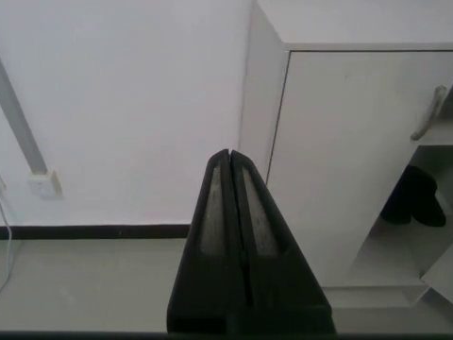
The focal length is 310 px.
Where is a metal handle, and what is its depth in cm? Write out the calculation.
Pixel: (442, 90)
Edges: (417, 140), (444, 87)
Size in pixels = sqrt((444 - 417)**2 + (140 - 87)**2) = 59 px
True size ~ 9.9 cm
Depth = focal length * true size / size in pixels = 310 * 9.9 / 59 = 52.0 cm
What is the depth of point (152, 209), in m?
1.12
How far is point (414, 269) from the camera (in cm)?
96.1
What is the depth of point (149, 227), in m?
1.17
